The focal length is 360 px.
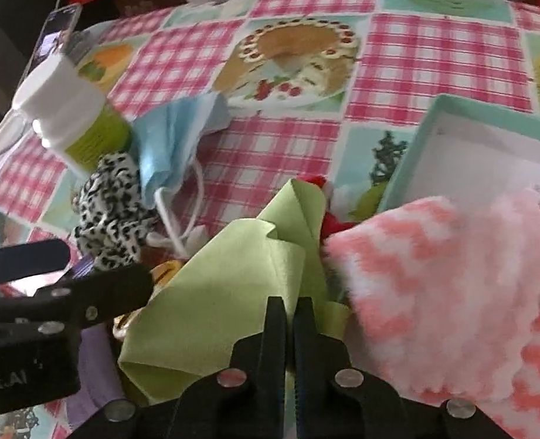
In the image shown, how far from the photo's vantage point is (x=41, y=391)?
75 millimetres

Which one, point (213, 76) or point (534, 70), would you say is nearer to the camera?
point (534, 70)

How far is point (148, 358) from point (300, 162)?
13.8cm

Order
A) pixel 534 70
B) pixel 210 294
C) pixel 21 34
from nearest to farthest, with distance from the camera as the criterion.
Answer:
pixel 210 294
pixel 534 70
pixel 21 34

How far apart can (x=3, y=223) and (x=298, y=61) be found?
1.052 feet

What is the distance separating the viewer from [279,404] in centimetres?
7.5

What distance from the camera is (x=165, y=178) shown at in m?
0.201

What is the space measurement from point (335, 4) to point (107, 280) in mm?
287

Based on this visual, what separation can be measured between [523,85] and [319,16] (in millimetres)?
178

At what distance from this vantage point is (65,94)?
0.646ft

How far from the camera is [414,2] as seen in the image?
25.1cm

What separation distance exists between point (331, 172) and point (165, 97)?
176 mm

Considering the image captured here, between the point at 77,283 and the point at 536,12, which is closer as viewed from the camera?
the point at 77,283

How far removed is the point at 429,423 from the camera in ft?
0.213

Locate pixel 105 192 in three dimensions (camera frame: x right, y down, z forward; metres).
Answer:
(-0.102, -0.016, 0.206)

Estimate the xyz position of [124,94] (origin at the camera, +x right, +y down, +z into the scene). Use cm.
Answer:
(-14.5, -12.2, 32.0)

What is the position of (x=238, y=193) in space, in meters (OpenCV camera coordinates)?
(-0.019, -0.015, 0.217)

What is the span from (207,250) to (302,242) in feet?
0.142

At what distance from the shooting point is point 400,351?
113 mm

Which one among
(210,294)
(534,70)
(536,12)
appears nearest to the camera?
(210,294)

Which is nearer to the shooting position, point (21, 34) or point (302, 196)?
point (302, 196)

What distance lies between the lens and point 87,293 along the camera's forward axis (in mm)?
113

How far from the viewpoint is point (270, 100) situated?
246 millimetres
